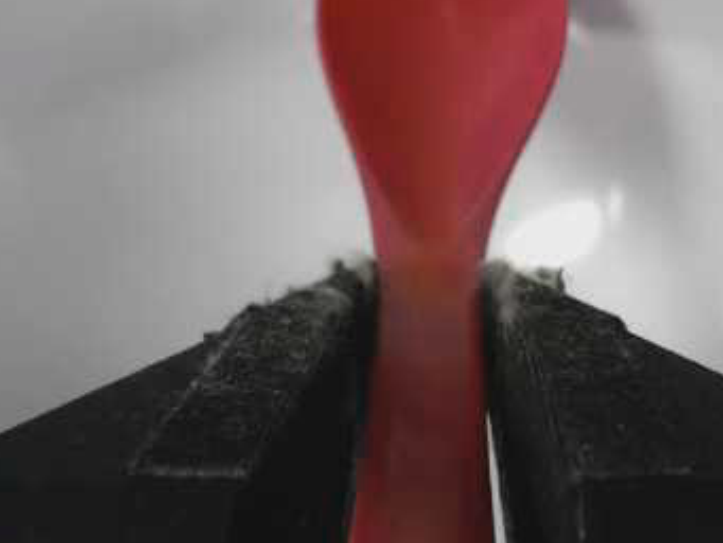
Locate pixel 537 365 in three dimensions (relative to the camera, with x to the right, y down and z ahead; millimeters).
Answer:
(15, 8, 118)

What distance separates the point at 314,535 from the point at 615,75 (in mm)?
119

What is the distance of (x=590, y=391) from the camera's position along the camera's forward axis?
0.108 m

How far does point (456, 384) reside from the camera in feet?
0.471

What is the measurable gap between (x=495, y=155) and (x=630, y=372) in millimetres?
66

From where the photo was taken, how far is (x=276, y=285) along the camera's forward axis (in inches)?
9.34

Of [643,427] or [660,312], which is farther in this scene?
[660,312]

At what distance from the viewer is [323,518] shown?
0.129m

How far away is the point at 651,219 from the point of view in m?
0.220

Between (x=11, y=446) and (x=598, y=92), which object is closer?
(x=11, y=446)

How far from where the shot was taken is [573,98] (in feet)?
0.733

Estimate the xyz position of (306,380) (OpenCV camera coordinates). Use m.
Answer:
(-0.004, 0.009, 0.114)

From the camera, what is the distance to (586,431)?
0.100 metres

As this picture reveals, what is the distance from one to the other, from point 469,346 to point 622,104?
0.087m

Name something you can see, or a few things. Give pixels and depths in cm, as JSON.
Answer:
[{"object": "spoon", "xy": [442, 73], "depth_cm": 18.4}, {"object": "bowl", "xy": [79, 94], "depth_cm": 22.8}]

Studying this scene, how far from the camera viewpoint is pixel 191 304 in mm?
238

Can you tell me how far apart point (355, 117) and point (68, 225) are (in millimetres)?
71
